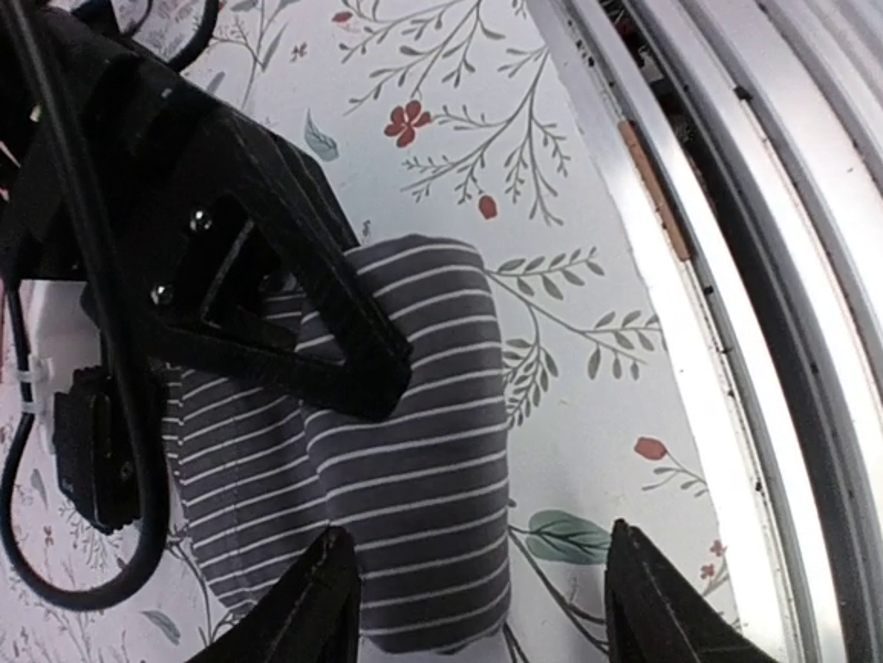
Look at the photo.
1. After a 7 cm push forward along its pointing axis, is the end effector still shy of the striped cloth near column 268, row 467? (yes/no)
No
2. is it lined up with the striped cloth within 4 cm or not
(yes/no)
No
